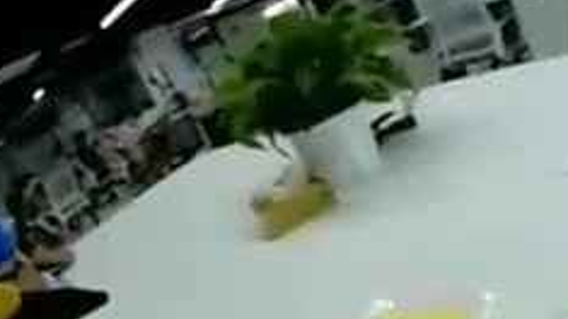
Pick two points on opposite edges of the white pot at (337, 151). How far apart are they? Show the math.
Real size ~ 12.9 cm
Edges: (308, 169), (373, 137)
Size in the image = sqrt((373 - 308)**2 + (169 - 137)**2) = 72 px
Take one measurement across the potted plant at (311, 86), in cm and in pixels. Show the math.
Real size ~ 25.9 cm
Edges: (288, 138), (349, 6)
Size in the image = sqrt((349 - 288)**2 + (138 - 6)**2) = 145 px
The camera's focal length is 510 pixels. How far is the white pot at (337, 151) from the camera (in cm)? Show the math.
Depth = focal length * real size / size in the image = 510 * 12.9 / 72 = 91.4 cm
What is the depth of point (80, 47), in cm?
522.5
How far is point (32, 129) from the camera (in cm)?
520.3
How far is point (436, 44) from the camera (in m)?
3.493
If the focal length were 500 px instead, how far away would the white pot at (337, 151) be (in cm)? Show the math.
Depth = focal length * real size / size in the image = 500 * 12.9 / 72 = 89.6 cm
